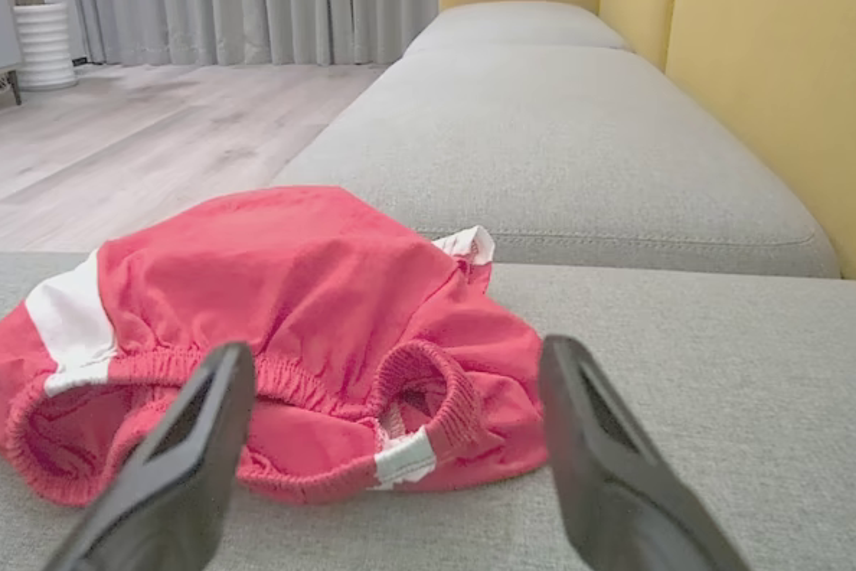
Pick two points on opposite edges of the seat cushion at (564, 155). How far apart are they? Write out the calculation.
True size ≈ 49.8 cm
Edges: (312, 143), (761, 165)
Size in pixels = √((761 − 312)² + (165 − 143)²) = 450 px
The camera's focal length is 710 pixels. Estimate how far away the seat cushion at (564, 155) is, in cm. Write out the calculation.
Distance from the camera = focal length × true size ÷ size in pixels = 710 × 49.8 ÷ 450 = 78.6 cm
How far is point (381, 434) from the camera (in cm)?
25.0
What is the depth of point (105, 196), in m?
1.830
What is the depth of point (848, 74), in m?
0.667
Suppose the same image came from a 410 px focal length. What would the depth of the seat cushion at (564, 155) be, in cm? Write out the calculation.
Distance from the camera = focal length × true size ÷ size in pixels = 410 × 49.8 ÷ 450 = 45.4 cm
